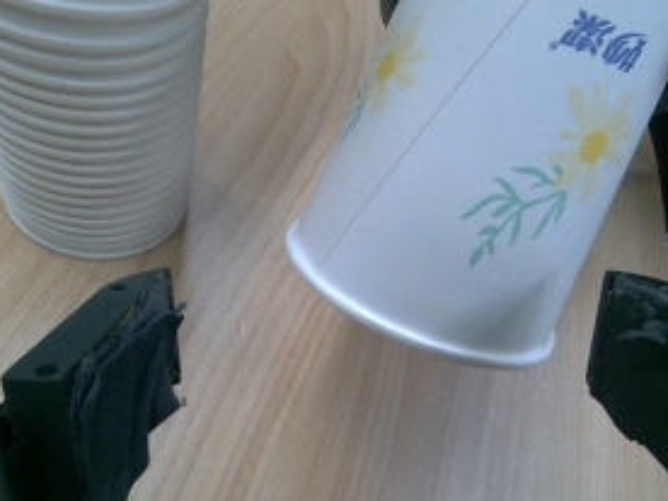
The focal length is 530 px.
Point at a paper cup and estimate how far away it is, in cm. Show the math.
Location: (439, 238)
Endpoints: (360, 91), (611, 198)
Size in pixels = sqrt((611 - 360)^2 + (198 - 91)^2) = 273 px
Real size ≈ 5.4 cm
Distance = focal length * real size / size in pixels = 530 * 5.4 / 273 = 10.5 cm
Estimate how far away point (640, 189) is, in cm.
33.3
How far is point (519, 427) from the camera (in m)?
0.216
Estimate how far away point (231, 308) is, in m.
0.208
